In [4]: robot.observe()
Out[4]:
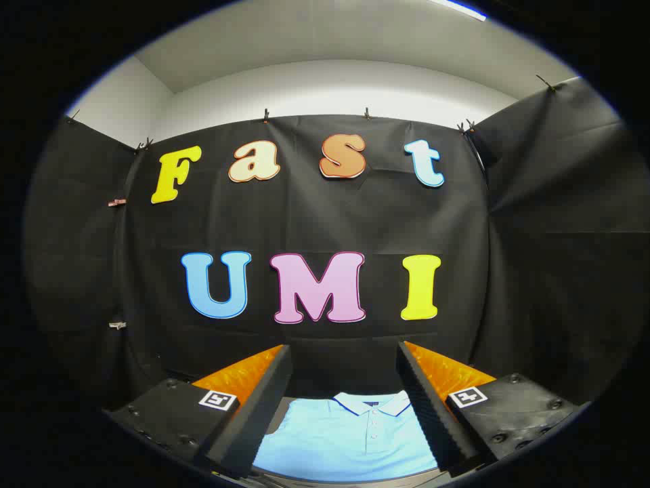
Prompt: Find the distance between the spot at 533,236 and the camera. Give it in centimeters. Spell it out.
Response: sixty-two centimetres

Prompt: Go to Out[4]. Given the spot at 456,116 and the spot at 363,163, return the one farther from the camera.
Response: the spot at 456,116

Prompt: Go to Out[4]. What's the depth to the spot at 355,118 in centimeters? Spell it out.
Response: one hundred four centimetres

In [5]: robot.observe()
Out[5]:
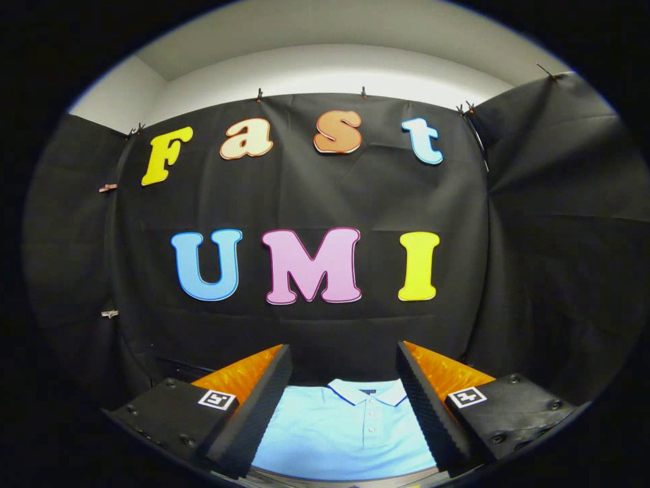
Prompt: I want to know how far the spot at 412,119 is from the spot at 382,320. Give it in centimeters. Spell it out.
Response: one hundred thirteen centimetres

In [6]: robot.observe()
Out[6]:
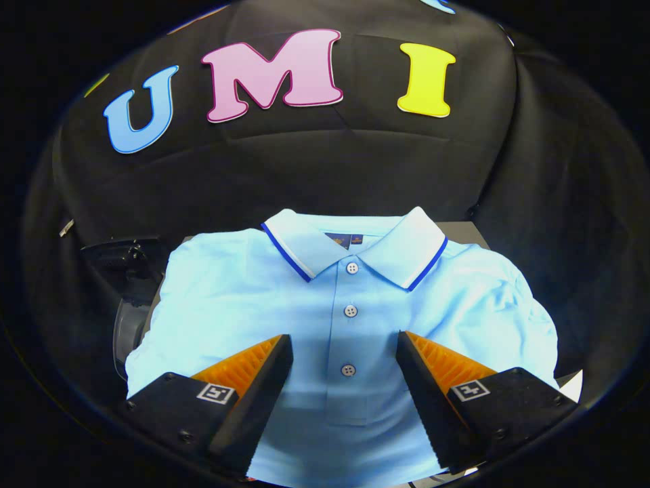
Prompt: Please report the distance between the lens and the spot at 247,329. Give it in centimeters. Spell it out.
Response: sixteen centimetres

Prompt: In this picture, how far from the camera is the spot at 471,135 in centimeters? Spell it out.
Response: fifty centimetres

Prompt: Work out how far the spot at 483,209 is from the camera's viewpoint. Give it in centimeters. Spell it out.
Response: sixty-seven centimetres

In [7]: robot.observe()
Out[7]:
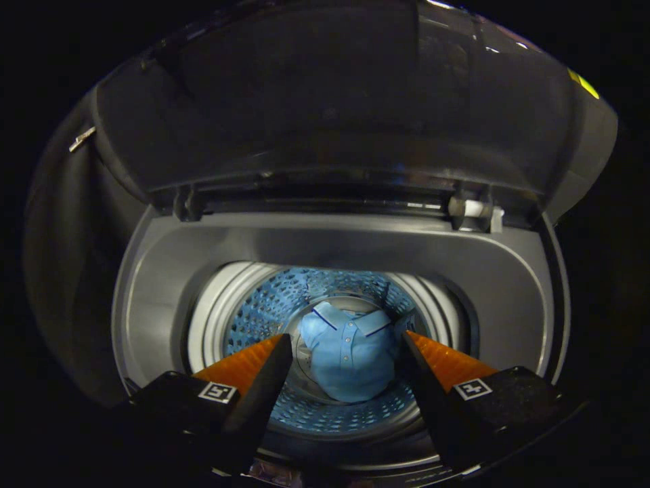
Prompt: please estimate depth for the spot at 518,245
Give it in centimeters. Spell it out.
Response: eleven centimetres

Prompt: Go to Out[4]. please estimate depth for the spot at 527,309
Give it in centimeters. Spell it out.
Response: fifty-eight centimetres

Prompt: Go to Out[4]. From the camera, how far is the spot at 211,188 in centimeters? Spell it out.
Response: ninety-two centimetres

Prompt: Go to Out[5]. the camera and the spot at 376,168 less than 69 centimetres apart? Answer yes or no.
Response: no

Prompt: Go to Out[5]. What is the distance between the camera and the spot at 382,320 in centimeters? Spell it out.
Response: eighty centimetres

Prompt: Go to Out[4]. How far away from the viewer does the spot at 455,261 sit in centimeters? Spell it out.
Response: eighty-six centimetres

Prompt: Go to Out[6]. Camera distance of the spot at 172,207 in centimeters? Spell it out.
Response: sixty-two centimetres

